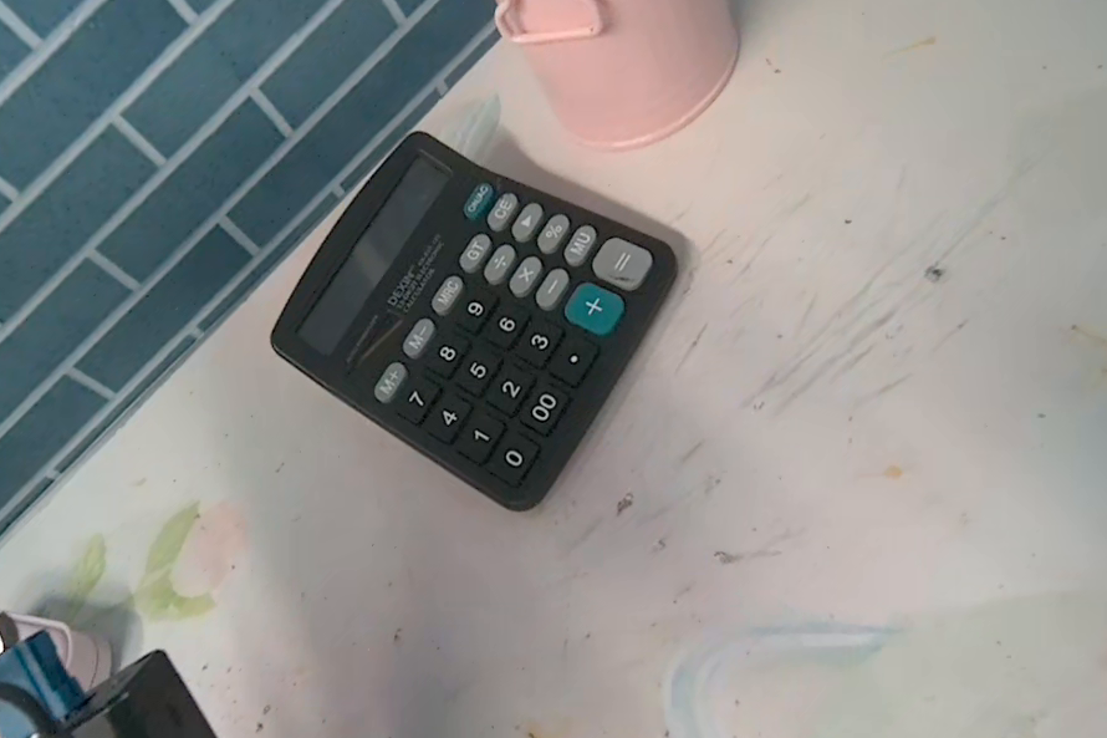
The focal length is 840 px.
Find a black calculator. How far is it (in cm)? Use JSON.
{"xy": [472, 309], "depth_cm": 35.3}
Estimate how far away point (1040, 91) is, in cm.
31.1
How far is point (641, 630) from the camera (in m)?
0.29
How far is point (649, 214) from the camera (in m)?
0.36
